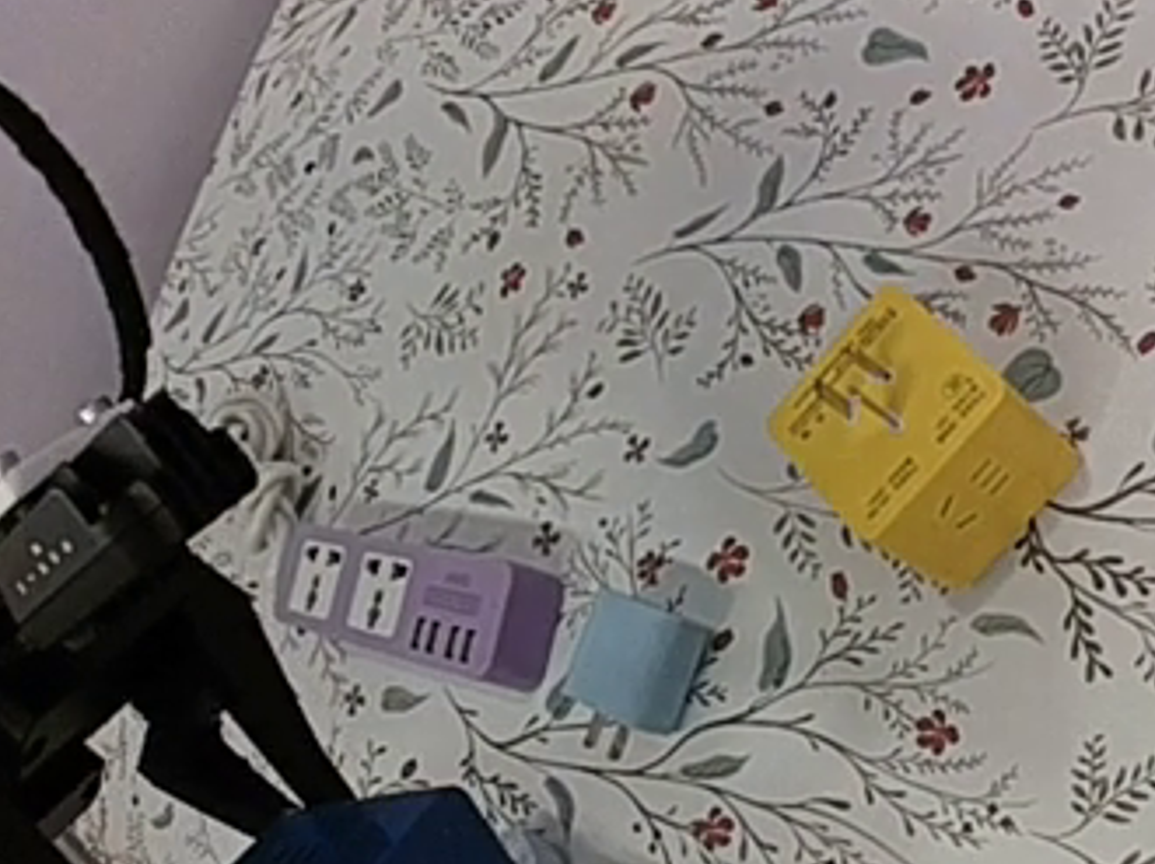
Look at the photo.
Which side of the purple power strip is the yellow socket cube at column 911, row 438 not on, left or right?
left
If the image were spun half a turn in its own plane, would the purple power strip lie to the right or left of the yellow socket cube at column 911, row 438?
right
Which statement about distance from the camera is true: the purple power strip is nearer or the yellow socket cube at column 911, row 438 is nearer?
the yellow socket cube is nearer
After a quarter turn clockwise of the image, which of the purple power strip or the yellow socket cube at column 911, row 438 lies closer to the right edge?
the yellow socket cube
